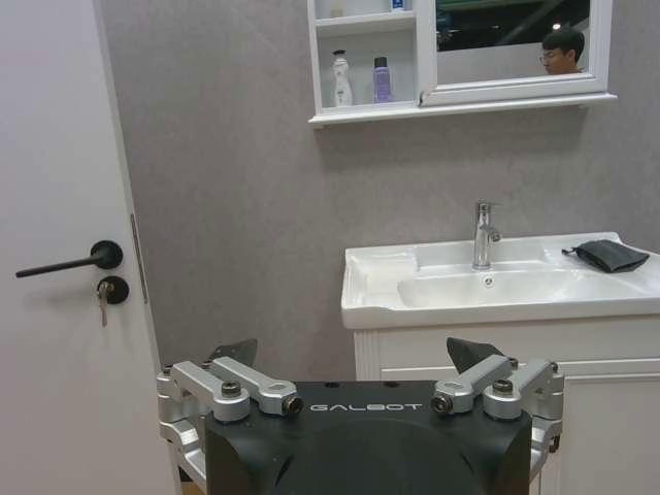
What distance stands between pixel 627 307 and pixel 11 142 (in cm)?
113.8

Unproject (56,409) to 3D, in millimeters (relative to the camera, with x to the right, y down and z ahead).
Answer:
(-522, 296, 761)

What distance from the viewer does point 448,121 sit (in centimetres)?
115.9

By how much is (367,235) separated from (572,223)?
2.038 ft

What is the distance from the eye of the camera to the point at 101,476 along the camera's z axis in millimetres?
794

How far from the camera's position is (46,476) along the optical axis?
2.578ft

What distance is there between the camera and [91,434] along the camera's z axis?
774 millimetres

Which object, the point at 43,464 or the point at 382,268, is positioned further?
the point at 382,268

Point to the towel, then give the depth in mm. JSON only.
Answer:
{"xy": [607, 255], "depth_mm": 1058}

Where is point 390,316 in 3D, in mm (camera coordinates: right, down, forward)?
(118, 126, 819)

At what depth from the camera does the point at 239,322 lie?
1.324 metres

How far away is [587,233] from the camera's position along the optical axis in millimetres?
1221

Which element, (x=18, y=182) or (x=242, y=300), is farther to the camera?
(x=242, y=300)

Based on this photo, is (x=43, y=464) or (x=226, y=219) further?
(x=226, y=219)

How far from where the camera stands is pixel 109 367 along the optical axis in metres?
0.750

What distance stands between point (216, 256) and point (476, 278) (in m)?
0.789

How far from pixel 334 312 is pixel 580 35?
101.1 centimetres

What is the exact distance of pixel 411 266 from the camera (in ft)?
3.935
